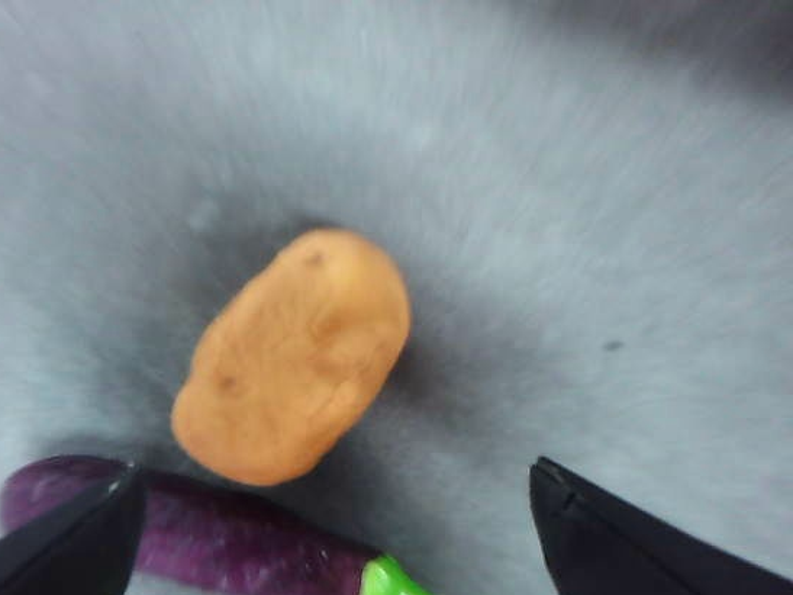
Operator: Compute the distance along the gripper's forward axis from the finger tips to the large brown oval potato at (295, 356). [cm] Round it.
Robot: Something like 8 centimetres.
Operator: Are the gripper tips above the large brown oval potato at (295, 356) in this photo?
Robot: No.
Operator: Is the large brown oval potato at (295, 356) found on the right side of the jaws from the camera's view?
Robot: no
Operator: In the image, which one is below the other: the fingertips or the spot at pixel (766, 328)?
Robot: The fingertips appear below the spot at pixel (766, 328) in the image.
